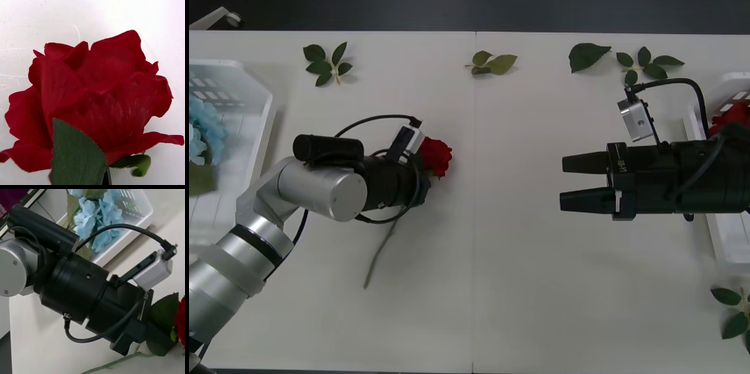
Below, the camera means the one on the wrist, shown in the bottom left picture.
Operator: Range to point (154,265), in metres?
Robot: About 0.320m.
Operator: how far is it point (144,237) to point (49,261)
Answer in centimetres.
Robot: About 38.2cm.
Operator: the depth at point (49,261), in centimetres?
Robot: About 35.3cm.
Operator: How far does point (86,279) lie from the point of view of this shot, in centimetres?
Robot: About 34.8cm.
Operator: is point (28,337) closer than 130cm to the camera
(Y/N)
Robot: Y.
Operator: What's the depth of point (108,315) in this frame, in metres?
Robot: About 0.343m.
